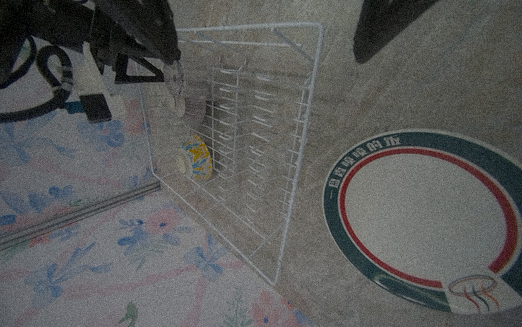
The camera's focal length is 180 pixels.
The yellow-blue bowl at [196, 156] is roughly 9.2 cm across.
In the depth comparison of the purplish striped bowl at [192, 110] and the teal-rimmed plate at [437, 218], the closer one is the teal-rimmed plate.
